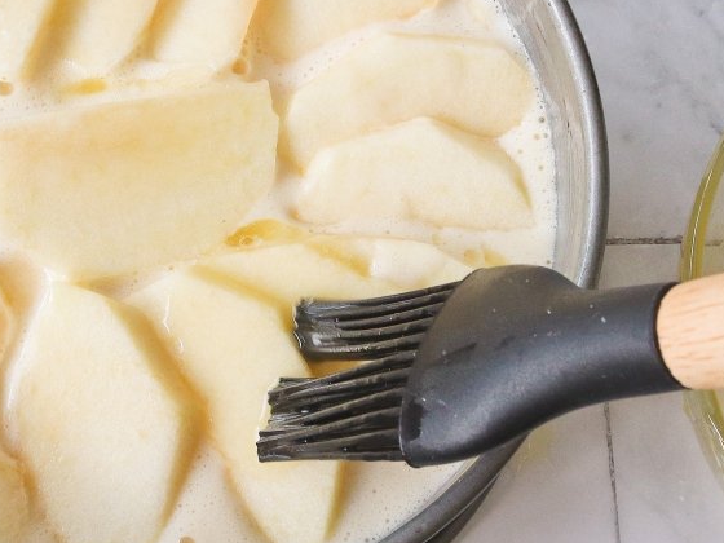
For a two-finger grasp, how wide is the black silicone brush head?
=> Roughly 3.5cm
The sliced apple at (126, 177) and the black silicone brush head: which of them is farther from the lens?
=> The sliced apple
